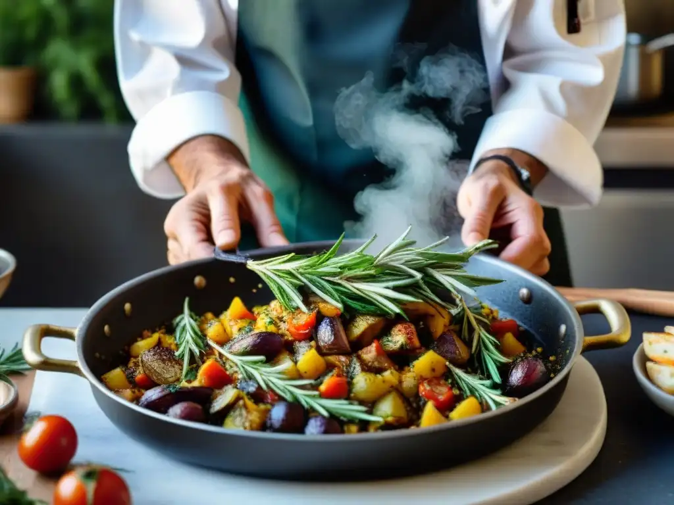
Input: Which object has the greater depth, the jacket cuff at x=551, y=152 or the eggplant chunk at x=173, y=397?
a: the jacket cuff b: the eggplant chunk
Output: a
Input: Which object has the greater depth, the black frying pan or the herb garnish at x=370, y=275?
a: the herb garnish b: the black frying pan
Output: a
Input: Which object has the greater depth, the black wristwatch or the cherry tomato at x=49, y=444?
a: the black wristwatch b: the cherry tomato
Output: a
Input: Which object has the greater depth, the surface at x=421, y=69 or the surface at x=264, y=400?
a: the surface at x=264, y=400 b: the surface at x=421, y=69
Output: b
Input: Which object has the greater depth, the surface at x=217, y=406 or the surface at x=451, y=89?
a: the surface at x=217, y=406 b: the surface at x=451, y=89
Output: b
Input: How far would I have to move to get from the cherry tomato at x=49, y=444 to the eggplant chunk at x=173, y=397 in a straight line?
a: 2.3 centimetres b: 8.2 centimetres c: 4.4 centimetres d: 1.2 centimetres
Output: b
